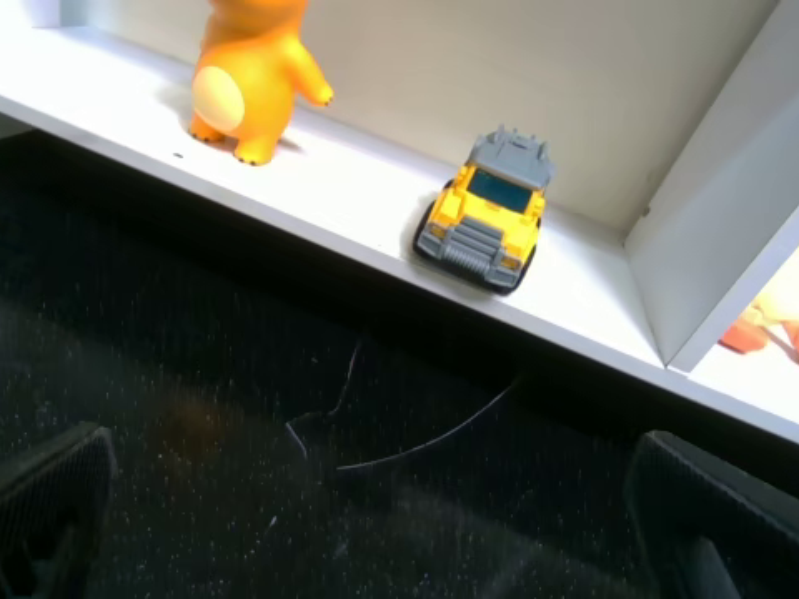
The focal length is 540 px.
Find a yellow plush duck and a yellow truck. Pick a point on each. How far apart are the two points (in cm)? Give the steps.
Yellow plush duck: pixel (786, 301), depth ≈ 34.9 cm
Yellow truck: pixel (478, 230), depth ≈ 27.6 cm
Gap across the image ≈ 22.4 cm
Depth gap = 34.9 - 27.6 = 7.3 cm
Straight-line distance = sqrt(gap across the image^2 + depth gap^2) = sqrt(22.4^2 + 7.3^2) = 23.6 cm
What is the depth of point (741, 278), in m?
0.27
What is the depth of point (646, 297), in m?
0.35
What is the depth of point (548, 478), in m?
0.33
